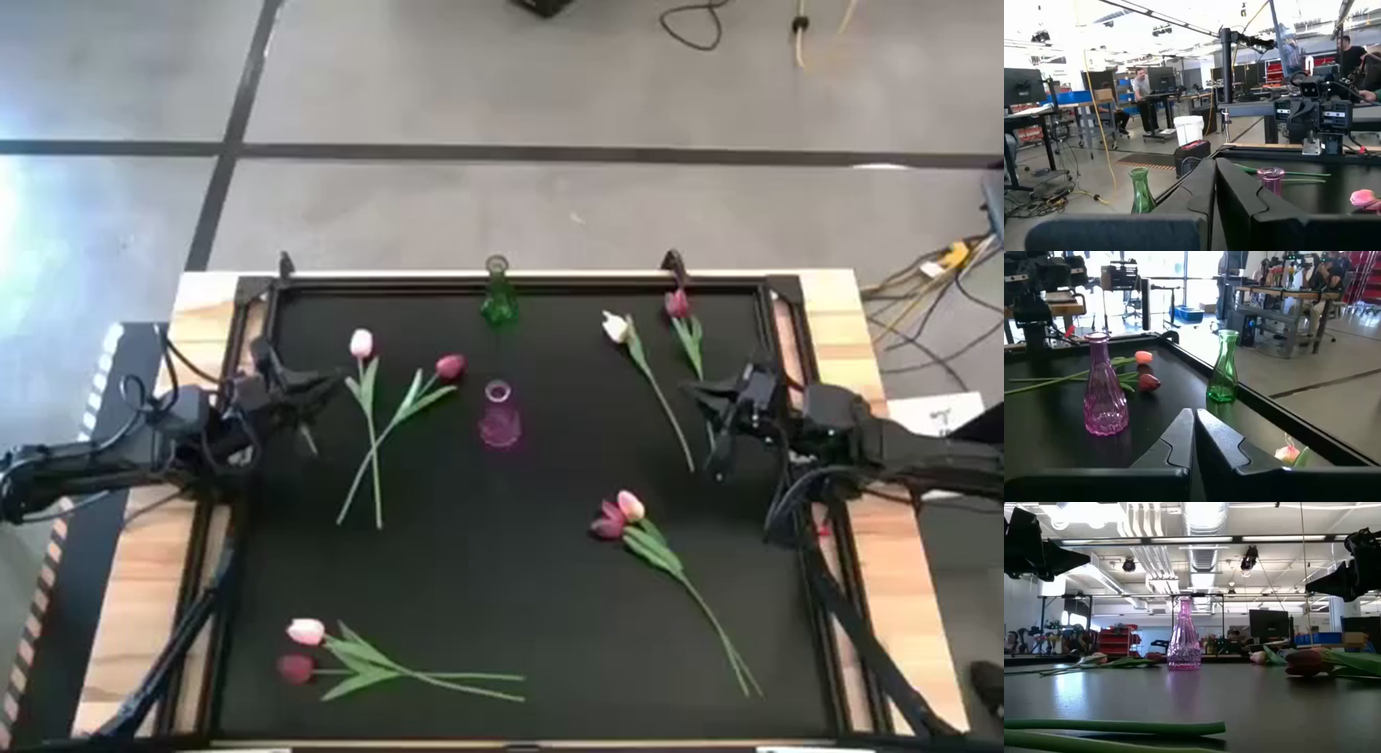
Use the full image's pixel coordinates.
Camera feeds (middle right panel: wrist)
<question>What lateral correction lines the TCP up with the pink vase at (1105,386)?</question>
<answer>From here, 10.9 cm left.</answer>
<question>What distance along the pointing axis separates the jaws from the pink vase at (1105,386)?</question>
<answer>20.9 cm from the fingertips.</answer>
